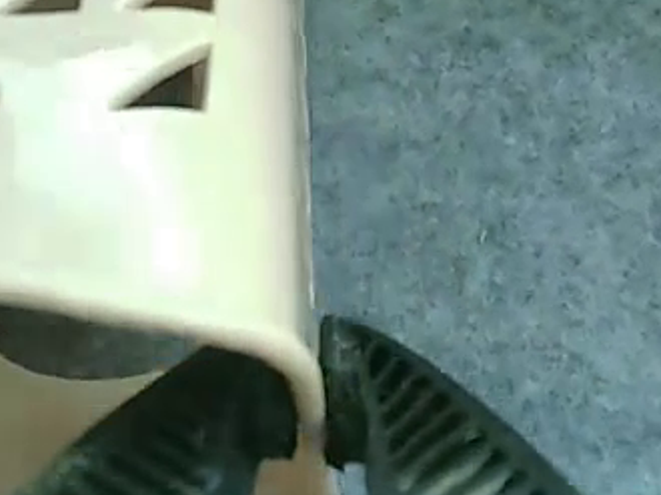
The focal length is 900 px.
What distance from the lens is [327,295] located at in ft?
0.640

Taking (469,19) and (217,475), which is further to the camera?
(469,19)

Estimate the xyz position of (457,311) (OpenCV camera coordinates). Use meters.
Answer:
(0.027, 0.014, 0.194)

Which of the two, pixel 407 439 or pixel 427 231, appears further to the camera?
pixel 427 231

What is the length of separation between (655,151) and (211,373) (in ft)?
0.453

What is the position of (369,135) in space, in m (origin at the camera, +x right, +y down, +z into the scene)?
(0.009, -0.026, 0.210)

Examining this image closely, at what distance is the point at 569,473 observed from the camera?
0.595ft

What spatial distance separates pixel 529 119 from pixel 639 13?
4.5 centimetres

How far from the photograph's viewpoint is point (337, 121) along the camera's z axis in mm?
212

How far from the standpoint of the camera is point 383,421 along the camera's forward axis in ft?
0.350

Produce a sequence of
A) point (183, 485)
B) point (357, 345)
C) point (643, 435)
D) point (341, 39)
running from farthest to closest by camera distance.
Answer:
point (341, 39)
point (643, 435)
point (357, 345)
point (183, 485)

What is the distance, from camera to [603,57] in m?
0.220

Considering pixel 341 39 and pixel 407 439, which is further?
pixel 341 39

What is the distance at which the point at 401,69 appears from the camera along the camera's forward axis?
0.217 m

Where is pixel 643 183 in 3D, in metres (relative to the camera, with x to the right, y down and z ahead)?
(0.073, -0.015, 0.206)

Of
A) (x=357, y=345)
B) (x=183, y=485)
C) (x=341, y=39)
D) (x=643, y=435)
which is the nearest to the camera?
(x=183, y=485)

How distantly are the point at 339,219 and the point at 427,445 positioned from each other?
105 mm

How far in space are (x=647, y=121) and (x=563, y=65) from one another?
2.4 cm

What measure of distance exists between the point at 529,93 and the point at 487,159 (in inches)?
0.86

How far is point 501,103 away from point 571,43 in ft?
0.086

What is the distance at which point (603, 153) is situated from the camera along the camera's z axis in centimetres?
20.9

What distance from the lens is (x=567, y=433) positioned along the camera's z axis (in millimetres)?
184

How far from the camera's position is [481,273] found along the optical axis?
19.7 cm
